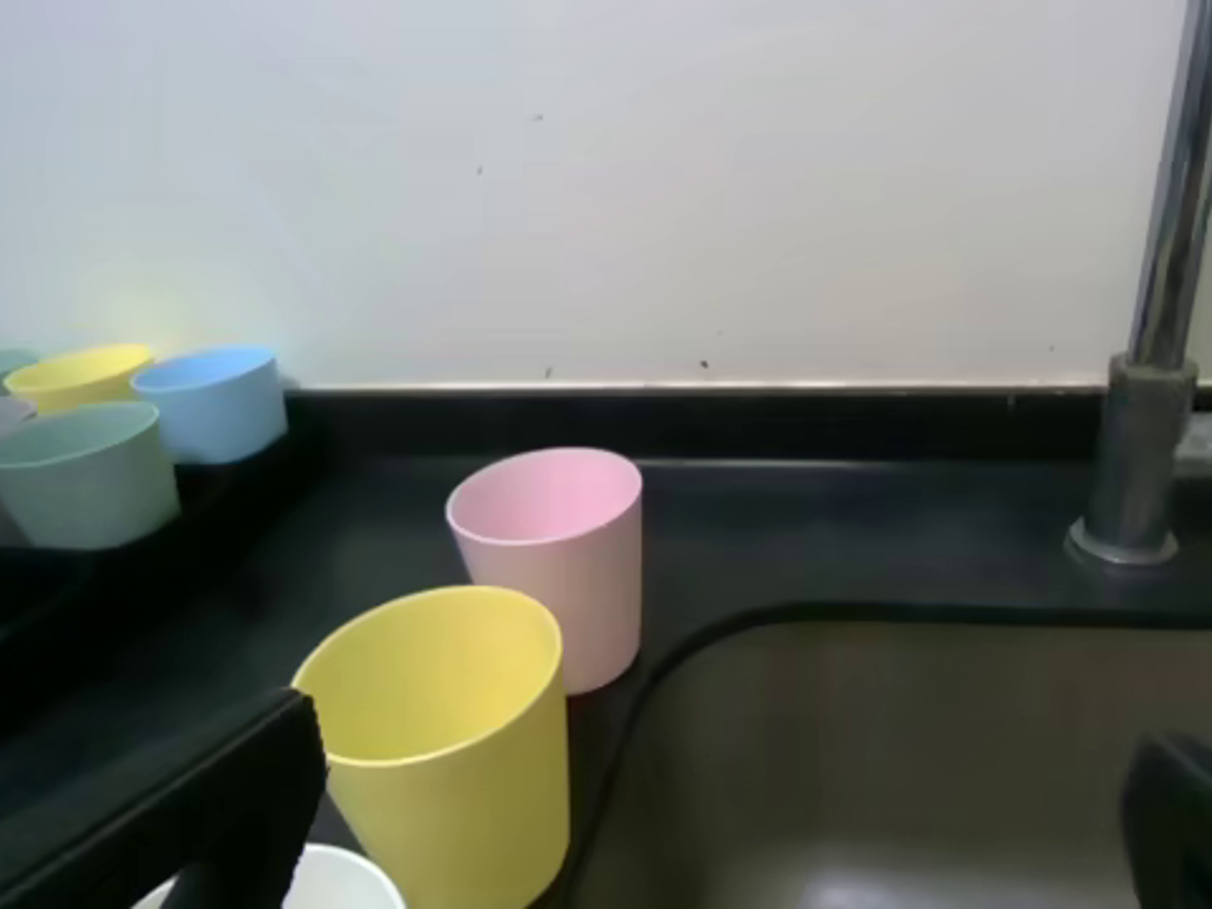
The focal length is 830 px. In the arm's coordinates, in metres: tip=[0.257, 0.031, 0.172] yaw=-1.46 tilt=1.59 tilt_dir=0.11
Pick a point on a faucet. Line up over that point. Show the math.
Faucet: at (1170, 304)
Spot straight below the gripper: below the picture
Offset right in the picture: about 0.178 m
Offset up in the picture: about 0.267 m
Picture right, in the arm's axes = (cos(yaw), sin(yaw)) = (cos(-1.46), sin(-1.46)) = (0.111, -0.994)
Picture up, in the arm's axes = (-sin(yaw), cos(yaw)) = (0.994, 0.111)
Move = offset right * picture right + offset up * picture up = 0.178 * (0.111, -0.994) + 0.267 * (0.994, 0.111) = (0.285, -0.147) m
Goal = tip + move = (0.257, 0.031) + (0.285, -0.147) = (0.542, -0.116) m
Length of the move = sqrt(0.285^2 + (-0.147)^2) = 0.321 m
Lined up already (within 0.02 m)? 0.321 >= 0.02, so no
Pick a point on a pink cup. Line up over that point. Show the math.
Pink cup: at (549, 556)
Spot straight below the gripper: below the picture
Offset right in the picture: about -0.074 m
Offset up in the picture: about 0.176 m
Picture right, in the arm's axes = (cos(yaw), sin(yaw)) = (cos(-1.46), sin(-1.46)) = (0.111, -0.994)
Picture up, in the arm's axes = (-sin(yaw), cos(yaw)) = (0.994, 0.111)
Move = offset right * picture right + offset up * picture up = -0.074 * (0.111, -0.994) + 0.176 * (0.994, 0.111) = (0.167, 0.093) m
Goal = tip + move = (0.257, 0.031) + (0.167, 0.093) = (0.424, 0.124) m
Length of the move = sqrt(0.167^2 + 0.093^2) = 0.191 m
Lined up already (within 0.02 m)? 0.191 >= 0.02, so no
